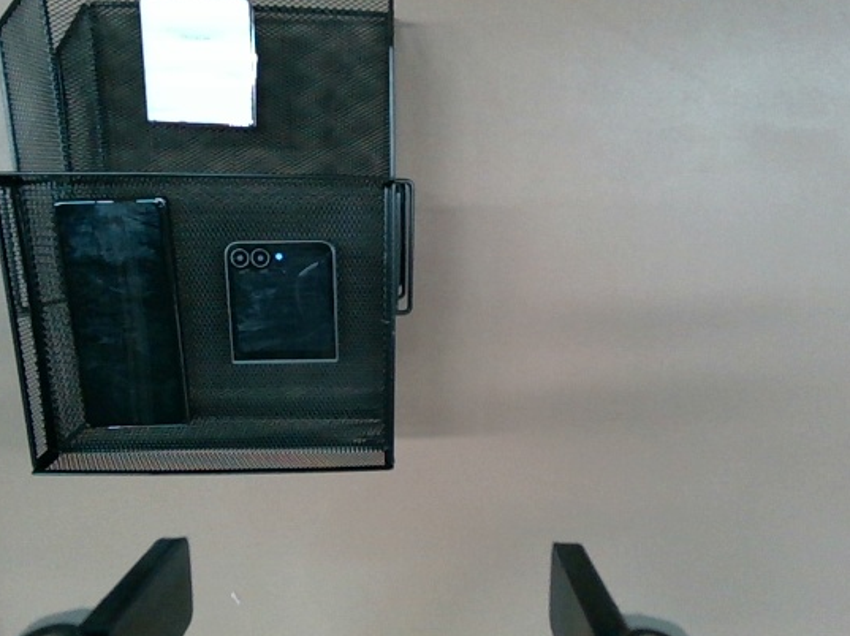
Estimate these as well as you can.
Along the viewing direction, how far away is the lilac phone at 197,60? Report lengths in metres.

0.423 metres

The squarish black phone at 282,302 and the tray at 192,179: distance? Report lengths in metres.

0.097 metres

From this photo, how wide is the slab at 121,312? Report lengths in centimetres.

6.9 centimetres

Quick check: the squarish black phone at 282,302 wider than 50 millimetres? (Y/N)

Y

